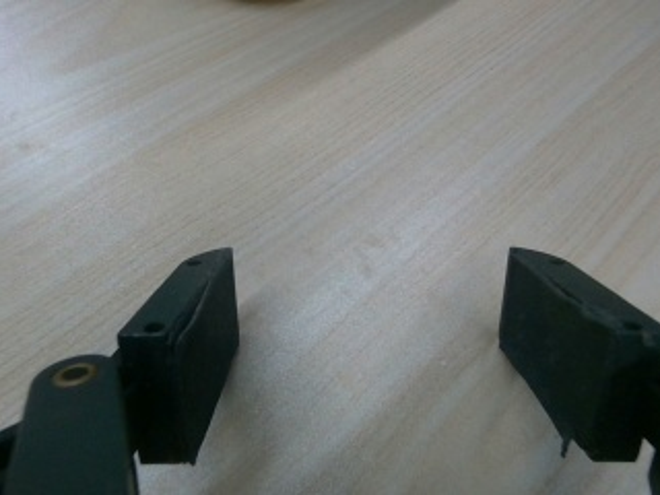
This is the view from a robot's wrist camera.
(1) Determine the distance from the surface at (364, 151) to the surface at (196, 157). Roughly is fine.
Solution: approx 51 mm
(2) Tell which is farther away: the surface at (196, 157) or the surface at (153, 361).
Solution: That would be the surface at (196, 157).
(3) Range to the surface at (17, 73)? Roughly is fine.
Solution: Estimated at 152 mm.
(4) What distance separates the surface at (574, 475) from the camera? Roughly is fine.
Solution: About 95 mm.
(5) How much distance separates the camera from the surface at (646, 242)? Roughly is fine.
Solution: Somewhere near 124 mm.
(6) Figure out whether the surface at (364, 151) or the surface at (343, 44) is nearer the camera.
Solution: The surface at (364, 151) is nearer.
